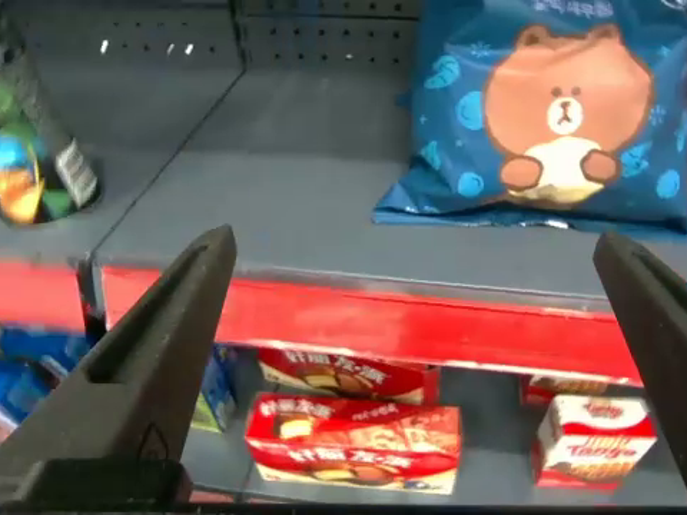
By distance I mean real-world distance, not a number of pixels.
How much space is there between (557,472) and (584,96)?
1.445 ft

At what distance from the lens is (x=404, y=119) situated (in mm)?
395

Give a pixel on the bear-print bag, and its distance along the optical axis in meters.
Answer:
[546, 116], 0.242 meters

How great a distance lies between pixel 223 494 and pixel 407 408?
251mm

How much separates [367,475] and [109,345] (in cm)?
50.9

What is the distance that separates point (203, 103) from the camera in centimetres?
43.3

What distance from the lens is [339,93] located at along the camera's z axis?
0.436 metres

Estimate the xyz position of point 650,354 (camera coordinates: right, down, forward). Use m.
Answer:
(0.063, 0.020, 0.091)

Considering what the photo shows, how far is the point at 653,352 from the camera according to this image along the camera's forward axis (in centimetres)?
9.0

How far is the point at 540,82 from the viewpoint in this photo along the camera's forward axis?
23.8 cm

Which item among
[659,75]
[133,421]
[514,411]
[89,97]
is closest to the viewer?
[133,421]

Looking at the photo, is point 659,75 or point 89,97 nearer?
point 659,75

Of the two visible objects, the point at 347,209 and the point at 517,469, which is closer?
the point at 347,209

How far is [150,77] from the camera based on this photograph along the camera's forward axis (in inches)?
18.32

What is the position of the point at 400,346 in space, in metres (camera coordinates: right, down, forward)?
(0.033, 0.052, 0.271)

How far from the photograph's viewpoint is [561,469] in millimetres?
501

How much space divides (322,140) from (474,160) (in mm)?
153

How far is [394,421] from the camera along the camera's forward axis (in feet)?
1.655
